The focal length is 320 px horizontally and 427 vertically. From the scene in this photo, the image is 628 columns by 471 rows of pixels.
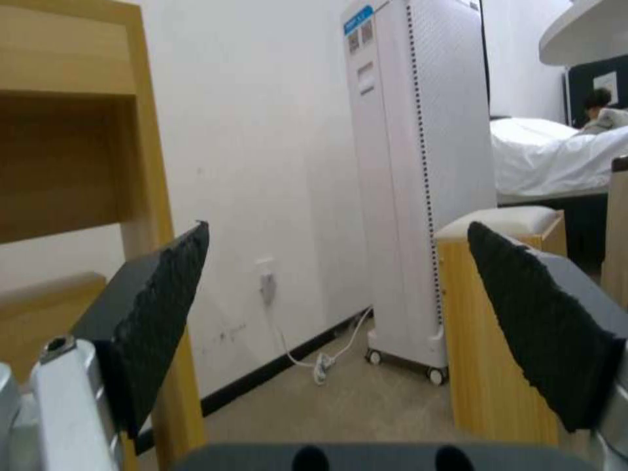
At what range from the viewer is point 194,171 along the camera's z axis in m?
1.227

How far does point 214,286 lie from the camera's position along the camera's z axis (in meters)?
1.265

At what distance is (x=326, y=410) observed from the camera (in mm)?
1107

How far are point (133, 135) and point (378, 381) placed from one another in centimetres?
102.5

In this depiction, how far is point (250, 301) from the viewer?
1.361 metres

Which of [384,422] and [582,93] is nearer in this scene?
[384,422]

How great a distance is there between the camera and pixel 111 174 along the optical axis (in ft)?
2.529

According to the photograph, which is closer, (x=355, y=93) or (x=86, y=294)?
(x=86, y=294)

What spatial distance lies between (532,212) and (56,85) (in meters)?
1.076

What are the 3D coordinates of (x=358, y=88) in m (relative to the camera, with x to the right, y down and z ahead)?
(0.167, -0.419, 1.191)

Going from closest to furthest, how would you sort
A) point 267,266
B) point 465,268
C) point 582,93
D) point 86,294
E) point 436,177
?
point 86,294 < point 465,268 < point 436,177 < point 267,266 < point 582,93

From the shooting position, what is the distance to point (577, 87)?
4036mm

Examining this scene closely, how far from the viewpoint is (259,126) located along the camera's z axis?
1.406 metres

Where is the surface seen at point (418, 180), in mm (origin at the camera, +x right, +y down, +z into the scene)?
(346, -143, 1051)

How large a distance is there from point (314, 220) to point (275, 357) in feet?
1.713

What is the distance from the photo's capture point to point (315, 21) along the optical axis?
63.85 inches

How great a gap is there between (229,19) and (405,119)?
816mm

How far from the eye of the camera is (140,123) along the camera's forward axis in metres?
0.485

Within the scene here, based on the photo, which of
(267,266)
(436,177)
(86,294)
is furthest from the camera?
(267,266)

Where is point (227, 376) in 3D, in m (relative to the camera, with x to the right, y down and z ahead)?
(-0.349, 0.421, 1.292)

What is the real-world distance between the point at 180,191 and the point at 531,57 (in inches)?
157.93

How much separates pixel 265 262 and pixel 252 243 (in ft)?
0.290
